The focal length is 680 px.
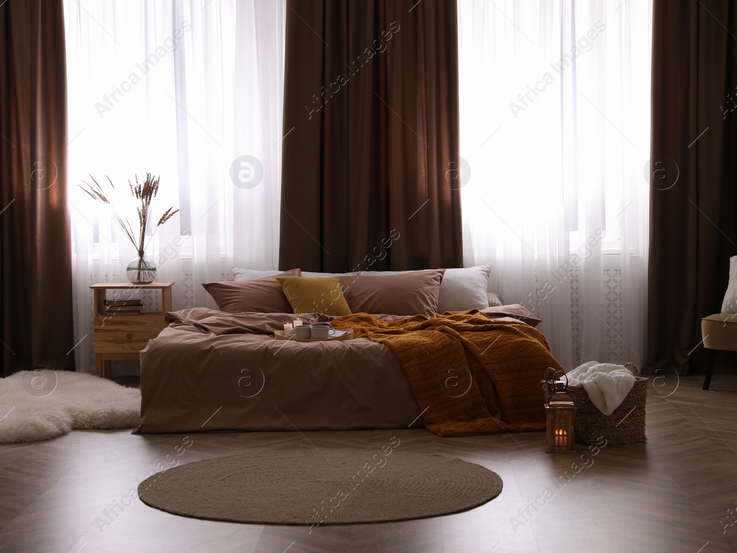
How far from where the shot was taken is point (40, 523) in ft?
6.58

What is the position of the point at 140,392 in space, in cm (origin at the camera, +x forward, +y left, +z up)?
(360, 122, -62)

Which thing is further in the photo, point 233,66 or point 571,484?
point 233,66

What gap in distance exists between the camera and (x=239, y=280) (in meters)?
4.23

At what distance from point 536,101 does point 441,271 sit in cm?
135

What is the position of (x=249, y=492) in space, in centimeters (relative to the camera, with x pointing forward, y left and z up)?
(224, 39, -72)

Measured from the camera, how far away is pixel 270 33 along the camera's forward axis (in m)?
4.52

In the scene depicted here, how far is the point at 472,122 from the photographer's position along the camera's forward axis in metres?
4.58

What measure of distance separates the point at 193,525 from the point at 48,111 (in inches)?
135

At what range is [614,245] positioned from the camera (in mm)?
4537

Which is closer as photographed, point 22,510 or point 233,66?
point 22,510

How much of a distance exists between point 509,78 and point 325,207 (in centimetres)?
149

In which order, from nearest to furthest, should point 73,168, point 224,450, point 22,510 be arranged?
point 22,510 < point 224,450 < point 73,168

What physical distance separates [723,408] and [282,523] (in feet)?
8.24

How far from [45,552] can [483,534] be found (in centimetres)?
121

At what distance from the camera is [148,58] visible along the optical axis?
14.7 ft

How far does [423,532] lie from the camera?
196 cm

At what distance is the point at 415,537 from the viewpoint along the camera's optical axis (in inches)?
75.7

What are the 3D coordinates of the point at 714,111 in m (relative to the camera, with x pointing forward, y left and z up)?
(4.38, -2.21, 1.05)

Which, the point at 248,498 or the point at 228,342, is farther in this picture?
the point at 228,342

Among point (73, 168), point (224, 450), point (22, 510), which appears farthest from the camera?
point (73, 168)

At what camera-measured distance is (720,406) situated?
11.5ft

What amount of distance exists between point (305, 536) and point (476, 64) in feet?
11.5
